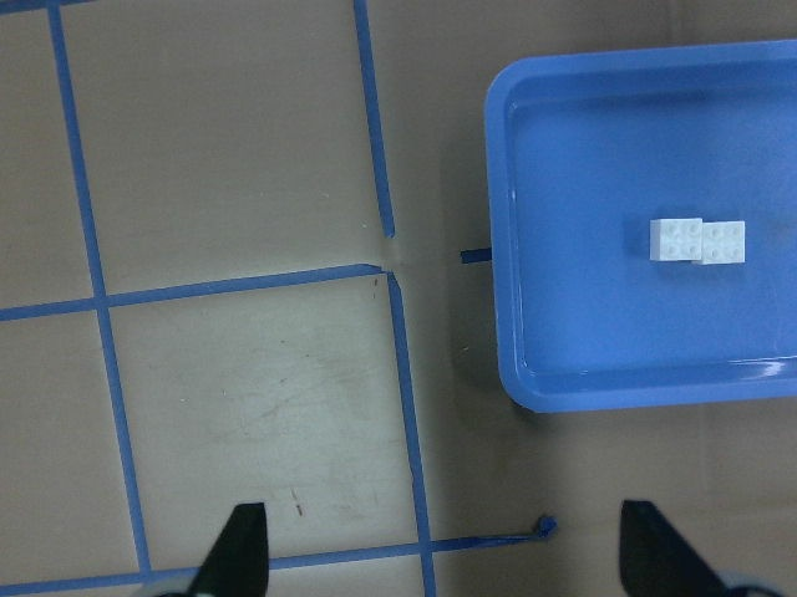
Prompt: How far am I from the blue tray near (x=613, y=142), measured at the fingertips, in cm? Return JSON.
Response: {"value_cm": 37.8}

